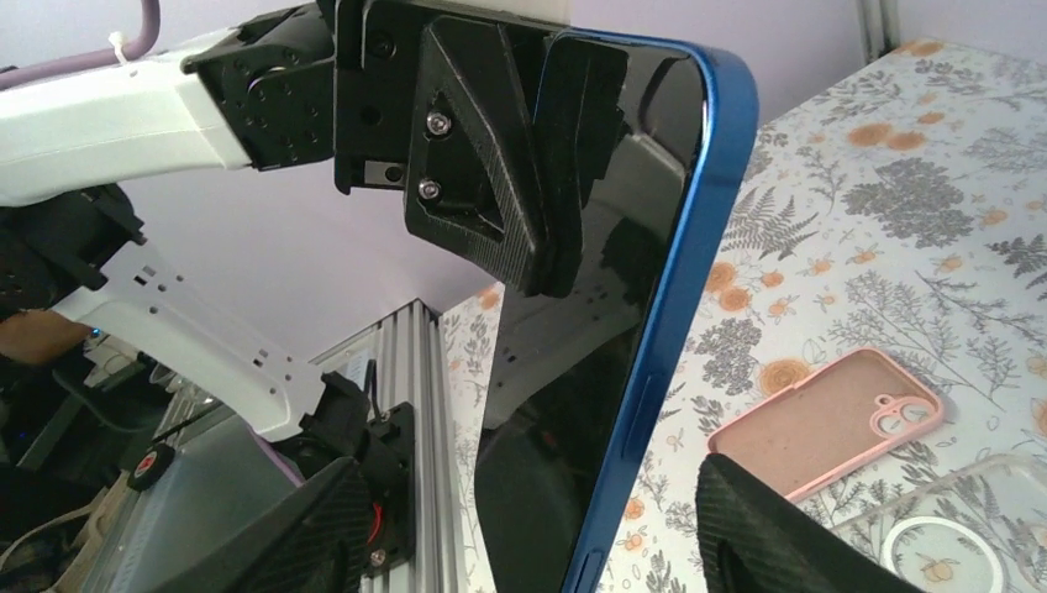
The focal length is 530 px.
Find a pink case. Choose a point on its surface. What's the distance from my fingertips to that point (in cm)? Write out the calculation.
Where the fingertips would meet: pixel (536, 490), depth ≈ 9.5 cm
Pink case: pixel (859, 408), depth ≈ 38.7 cm
Forward = object depth − fingertip depth = 38.7 − 9.5 = 29.2 cm
Right of the fingertips ≈ 24.4 cm
Down from the fingertips ≈ 4.5 cm
Distance = √(forward² + right² + down²) = √(29.2² + 24.4² + 4.5²) = 38.3 cm
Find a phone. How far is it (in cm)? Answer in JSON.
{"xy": [645, 105], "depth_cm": 7.9}
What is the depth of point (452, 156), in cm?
15.5
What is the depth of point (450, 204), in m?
0.162
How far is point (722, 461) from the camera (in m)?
0.087
